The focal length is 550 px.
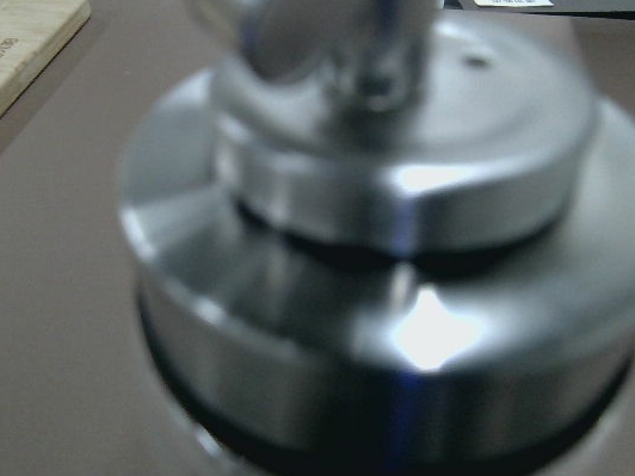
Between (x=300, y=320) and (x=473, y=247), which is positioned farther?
(x=473, y=247)

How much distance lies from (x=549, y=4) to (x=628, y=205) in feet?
1.317

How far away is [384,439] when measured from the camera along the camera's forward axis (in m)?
0.179

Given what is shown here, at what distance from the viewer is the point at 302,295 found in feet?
0.611

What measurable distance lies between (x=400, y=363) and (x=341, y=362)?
0.061 feet

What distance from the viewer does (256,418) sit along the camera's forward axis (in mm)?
185

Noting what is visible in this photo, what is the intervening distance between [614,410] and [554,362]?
0.041 metres

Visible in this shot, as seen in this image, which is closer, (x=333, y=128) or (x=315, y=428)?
(x=315, y=428)

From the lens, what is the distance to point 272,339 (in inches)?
6.89

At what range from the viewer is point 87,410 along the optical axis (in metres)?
0.207

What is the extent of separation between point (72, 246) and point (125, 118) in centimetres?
11.6

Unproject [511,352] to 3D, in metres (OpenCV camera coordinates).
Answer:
(0.066, 0.039, 0.191)

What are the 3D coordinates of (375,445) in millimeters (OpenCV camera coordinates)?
(19, 67, 179)

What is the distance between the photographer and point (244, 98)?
235 mm

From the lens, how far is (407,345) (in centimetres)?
17.7

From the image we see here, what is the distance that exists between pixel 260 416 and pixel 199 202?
0.307 ft

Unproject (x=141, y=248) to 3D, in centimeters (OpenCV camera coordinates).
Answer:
(-7.4, 0.4, 22.8)

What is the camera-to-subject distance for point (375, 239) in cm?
20.3

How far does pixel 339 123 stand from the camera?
0.724ft

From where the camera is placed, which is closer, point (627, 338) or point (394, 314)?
point (394, 314)

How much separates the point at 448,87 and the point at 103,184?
0.189 m
